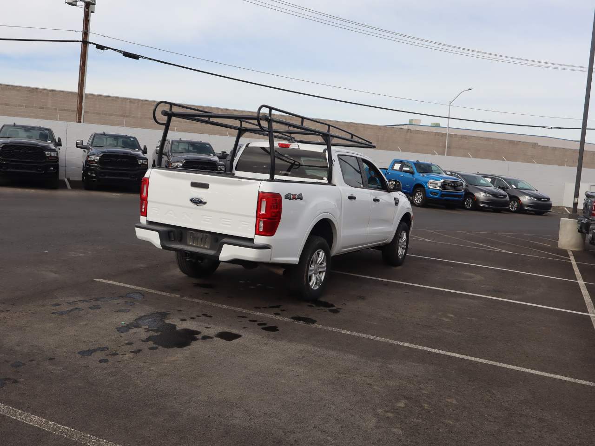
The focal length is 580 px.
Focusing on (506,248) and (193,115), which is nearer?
(193,115)

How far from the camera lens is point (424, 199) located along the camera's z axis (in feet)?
80.5

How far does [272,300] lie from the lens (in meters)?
7.06

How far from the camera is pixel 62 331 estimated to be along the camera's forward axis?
5320mm

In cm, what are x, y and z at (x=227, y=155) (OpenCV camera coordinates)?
(-200, -194, 1655)

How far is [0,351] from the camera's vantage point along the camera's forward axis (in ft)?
15.5

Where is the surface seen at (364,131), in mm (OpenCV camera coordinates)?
(6323, -8598, 54375)

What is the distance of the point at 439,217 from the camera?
21016 millimetres

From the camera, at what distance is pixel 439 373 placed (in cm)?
493

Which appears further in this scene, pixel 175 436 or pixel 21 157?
pixel 21 157

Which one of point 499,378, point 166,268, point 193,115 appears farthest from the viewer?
point 166,268

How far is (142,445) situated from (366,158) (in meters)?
6.29

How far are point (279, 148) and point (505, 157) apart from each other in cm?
5679

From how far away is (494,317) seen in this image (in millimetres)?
7016

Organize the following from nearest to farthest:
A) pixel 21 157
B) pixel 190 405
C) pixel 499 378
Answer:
pixel 190 405
pixel 499 378
pixel 21 157

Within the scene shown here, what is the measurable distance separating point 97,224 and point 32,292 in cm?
573

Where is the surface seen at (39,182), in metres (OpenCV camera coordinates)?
(-9.49, -1.50, 21.23)

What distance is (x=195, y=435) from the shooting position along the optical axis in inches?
140

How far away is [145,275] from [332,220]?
8.74 feet

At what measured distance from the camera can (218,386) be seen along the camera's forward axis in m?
4.32

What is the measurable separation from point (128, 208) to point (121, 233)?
448 cm

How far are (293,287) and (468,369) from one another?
95.6 inches
